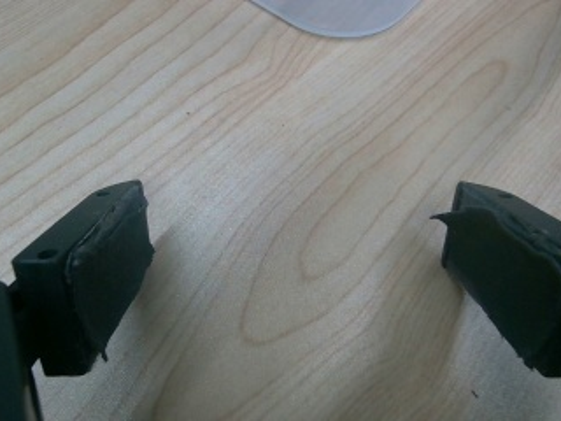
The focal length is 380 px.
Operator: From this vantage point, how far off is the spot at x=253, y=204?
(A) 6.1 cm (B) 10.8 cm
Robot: B
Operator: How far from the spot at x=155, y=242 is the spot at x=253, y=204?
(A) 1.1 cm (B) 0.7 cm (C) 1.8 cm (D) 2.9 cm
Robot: D
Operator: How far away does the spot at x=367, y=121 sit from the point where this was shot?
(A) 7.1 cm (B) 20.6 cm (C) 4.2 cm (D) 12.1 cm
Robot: D
